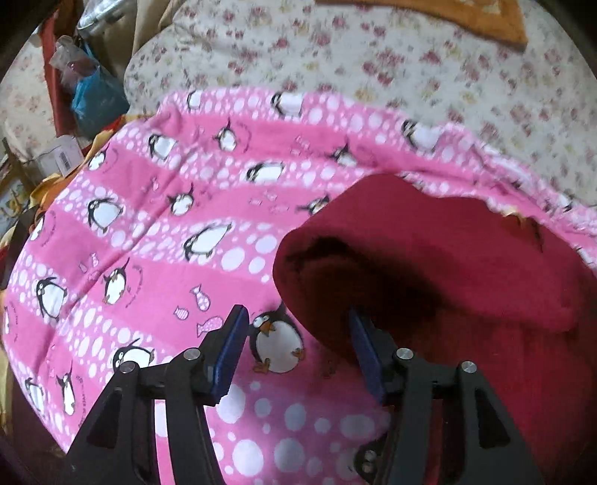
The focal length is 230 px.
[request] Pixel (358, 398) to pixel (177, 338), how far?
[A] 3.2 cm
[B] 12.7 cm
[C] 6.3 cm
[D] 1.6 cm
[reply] B
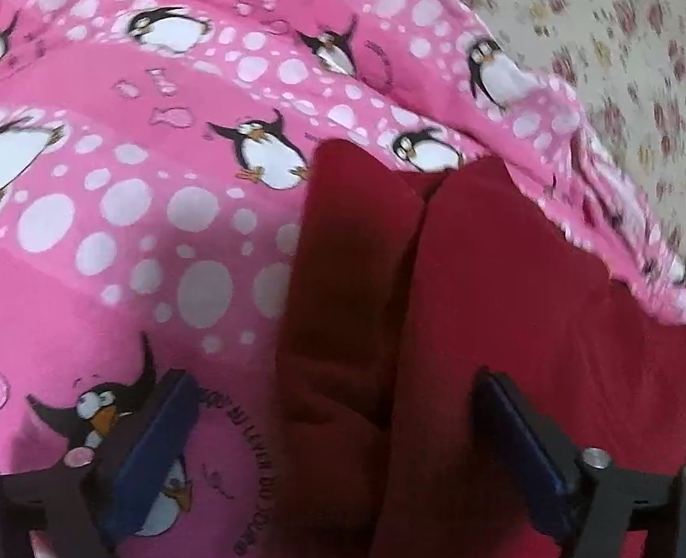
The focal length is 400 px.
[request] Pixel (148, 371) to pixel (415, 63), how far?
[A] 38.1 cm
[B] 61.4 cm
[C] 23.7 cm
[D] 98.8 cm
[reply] C
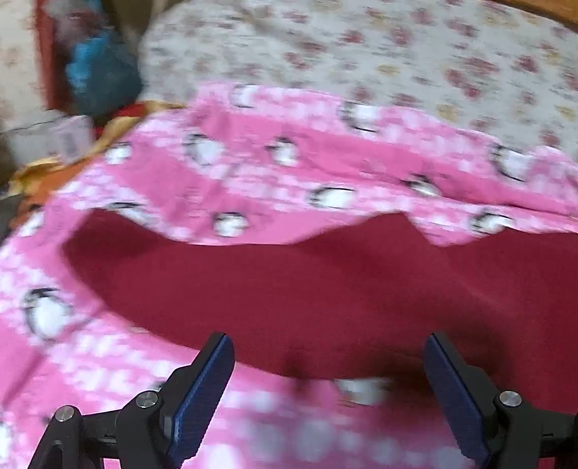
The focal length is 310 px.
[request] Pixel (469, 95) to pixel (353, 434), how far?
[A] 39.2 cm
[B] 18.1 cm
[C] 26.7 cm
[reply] A
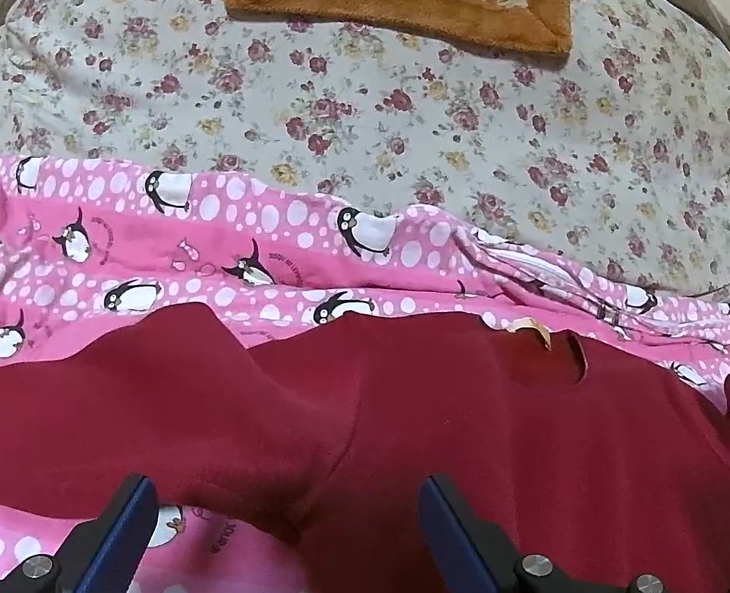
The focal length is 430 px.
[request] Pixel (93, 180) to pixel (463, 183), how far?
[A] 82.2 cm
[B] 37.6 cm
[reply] B
